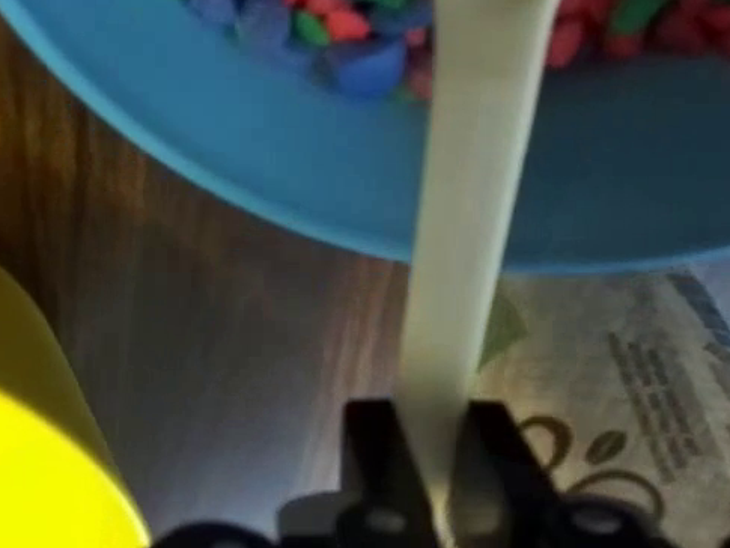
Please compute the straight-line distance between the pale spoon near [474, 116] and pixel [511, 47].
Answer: 0.9 cm
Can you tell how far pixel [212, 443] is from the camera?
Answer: 31.5 cm
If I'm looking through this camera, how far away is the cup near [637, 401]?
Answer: 21.2 cm
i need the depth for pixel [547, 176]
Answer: 17.9 cm
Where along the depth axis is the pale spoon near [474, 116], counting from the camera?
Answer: 13.5 cm
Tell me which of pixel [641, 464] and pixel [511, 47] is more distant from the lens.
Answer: Pixel [641, 464]
